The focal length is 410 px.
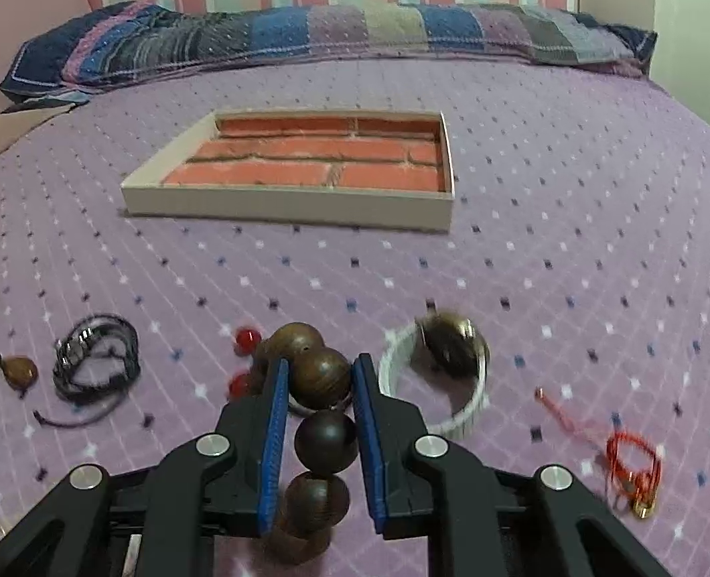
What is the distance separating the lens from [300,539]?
13.7 centimetres

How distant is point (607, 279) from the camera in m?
0.29

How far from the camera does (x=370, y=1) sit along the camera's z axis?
1406 mm

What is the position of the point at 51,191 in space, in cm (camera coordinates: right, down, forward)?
(-42.2, -13.1, 45.4)

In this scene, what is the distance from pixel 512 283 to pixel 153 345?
25.6 centimetres

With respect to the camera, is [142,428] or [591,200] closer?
[142,428]

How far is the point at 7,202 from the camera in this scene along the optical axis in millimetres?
440

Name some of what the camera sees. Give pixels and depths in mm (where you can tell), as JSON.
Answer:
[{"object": "red cord charm", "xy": [627, 460]}, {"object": "brown wooden bead bracelet", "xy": [321, 374]}, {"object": "stone pendant", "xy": [19, 372], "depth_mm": 209}, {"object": "white watch", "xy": [439, 368], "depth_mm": 235}]

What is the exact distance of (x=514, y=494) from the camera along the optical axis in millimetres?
66

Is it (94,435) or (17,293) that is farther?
(17,293)

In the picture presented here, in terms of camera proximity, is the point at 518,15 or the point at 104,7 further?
the point at 104,7

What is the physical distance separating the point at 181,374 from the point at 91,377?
0.07 meters

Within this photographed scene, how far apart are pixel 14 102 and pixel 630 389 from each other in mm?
1704

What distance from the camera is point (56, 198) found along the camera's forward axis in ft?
1.43

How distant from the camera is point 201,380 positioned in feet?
0.75

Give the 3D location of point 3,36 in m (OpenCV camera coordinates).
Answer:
(-1.238, -0.896, 0.857)

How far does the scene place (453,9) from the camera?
100.3 centimetres

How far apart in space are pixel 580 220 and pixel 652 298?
4.66 inches
